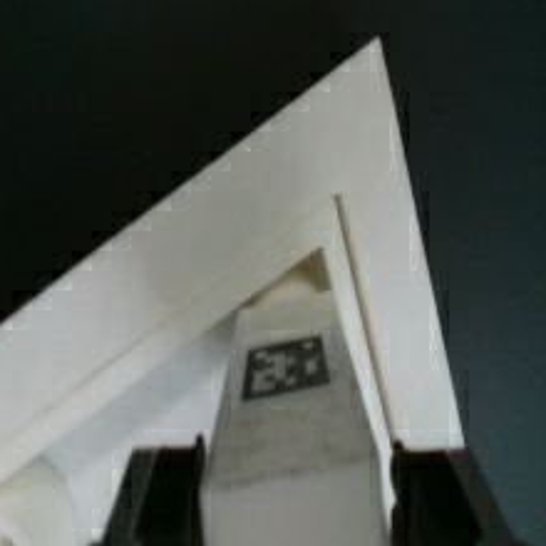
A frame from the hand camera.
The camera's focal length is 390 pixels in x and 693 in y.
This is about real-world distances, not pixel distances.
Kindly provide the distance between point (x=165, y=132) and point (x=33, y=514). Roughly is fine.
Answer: 94 mm
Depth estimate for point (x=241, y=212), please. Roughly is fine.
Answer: 122 mm
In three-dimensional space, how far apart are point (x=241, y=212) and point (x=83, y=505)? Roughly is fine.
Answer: 100 mm
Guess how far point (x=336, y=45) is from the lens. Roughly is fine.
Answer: 143 mm
